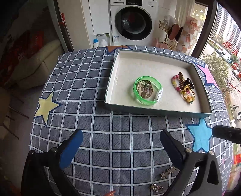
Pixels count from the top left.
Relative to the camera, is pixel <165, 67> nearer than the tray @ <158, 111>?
No
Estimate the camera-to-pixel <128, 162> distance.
15.9cm
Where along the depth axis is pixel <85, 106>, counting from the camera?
22.0cm
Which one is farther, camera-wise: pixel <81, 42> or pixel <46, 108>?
Pixel <81, 42>
